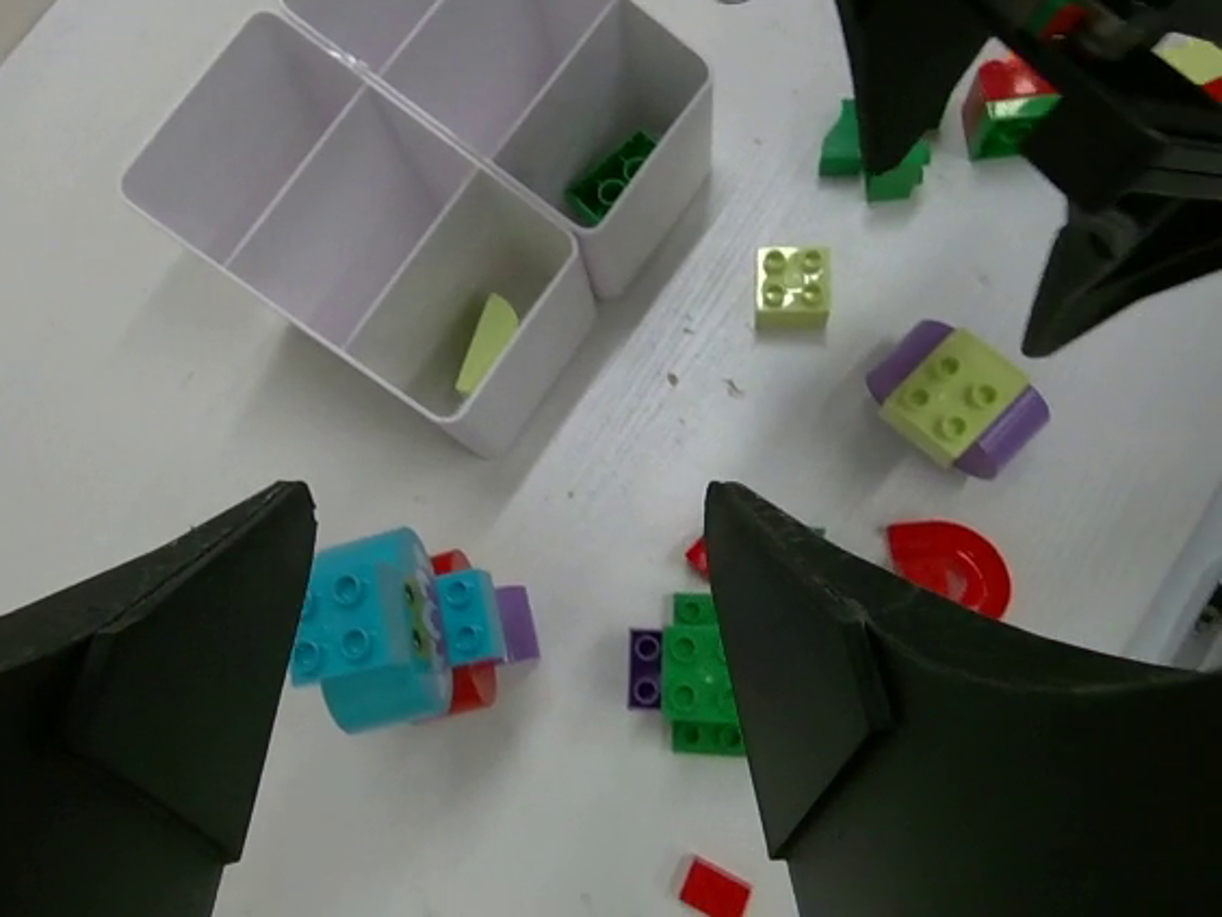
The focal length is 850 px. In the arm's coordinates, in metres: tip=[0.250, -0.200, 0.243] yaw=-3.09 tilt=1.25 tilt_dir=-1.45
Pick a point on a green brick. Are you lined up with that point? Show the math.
Green brick: at (698, 694)
Where the gripper would land if lowered straight down: (646, 628)
Error right in the picture ≈ 0.024 m
Error up in the picture ≈ -0.028 m
Picture right, in the arm's axes = (cos(yaw), sin(yaw)) = (cos(-3.09), sin(-3.09)) = (-0.999, -0.052)
Picture up, in the arm's axes = (-sin(yaw), cos(yaw)) = (0.052, -0.999)
Move = error right * picture right + error up * picture up = 0.024 * (-0.999, -0.052) + (-0.028) * (0.052, -0.999) = (-0.025, 0.027) m
Goal = tip + move = (0.250, -0.200) + (-0.025, 0.027) = (0.225, -0.173) m
Distance to move = sqrt((-0.025)^2 + 0.027^2) = 0.037 m
Lined up (within 0.02 m)? 0.037 >= 0.02, so no
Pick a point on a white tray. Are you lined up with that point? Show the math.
White tray: at (371, 159)
Where the gripper would land if lowered straight down: (646, 628)
Error right in the picture ≈ -0.096 m
Error up in the picture ≈ 0.189 m
Picture right, in the arm's axes = (cos(yaw), sin(yaw)) = (cos(-3.09), sin(-3.09)) = (-0.999, -0.052)
Picture up, in the arm's axes = (-sin(yaw), cos(yaw)) = (0.052, -0.999)
Move = error right * picture right + error up * picture up = -0.096 * (-0.999, -0.052) + 0.189 * (0.052, -0.999) = (0.106, -0.184) m
Goal = tip + move = (0.250, -0.200) + (0.106, -0.184) = (0.356, -0.384) m
Distance to move = sqrt(0.106^2 + (-0.184)^2) = 0.212 m
Lined up (within 0.02 m)? 0.212 >= 0.02, so no
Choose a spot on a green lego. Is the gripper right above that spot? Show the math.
Green lego: at (965, 384)
Where the gripper would land if lowered straight down: (646, 628)
Error right in the picture ≈ 0.127 m
Error up in the picture ≈ 0.077 m
Picture right, in the arm's axes = (cos(yaw), sin(yaw)) = (cos(-3.09), sin(-3.09)) = (-0.999, -0.052)
Picture up, in the arm's axes = (-sin(yaw), cos(yaw)) = (0.052, -0.999)
Move = error right * picture right + error up * picture up = 0.127 * (-0.999, -0.052) + 0.077 * (0.052, -0.999) = (-0.123, -0.084) m
Goal = tip + move = (0.250, -0.200) + (-0.123, -0.084) = (0.127, -0.284) m
Distance to move = sqrt((-0.123)^2 + (-0.084)^2) = 0.149 m
Lined up (within 0.02 m)? 0.149 >= 0.02, so no
